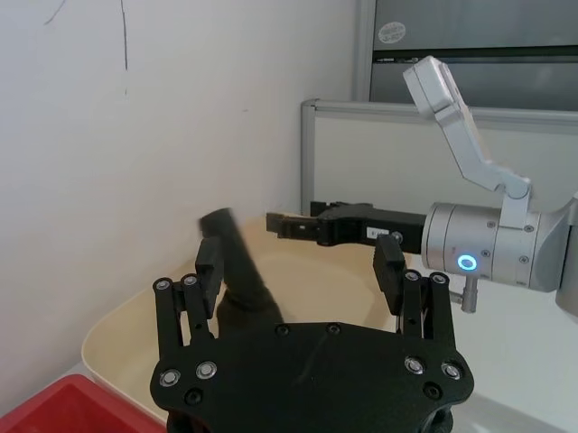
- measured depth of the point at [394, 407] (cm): 9
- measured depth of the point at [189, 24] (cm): 42
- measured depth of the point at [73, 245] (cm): 39
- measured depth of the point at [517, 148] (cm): 61
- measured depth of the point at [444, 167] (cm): 67
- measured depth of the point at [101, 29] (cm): 34
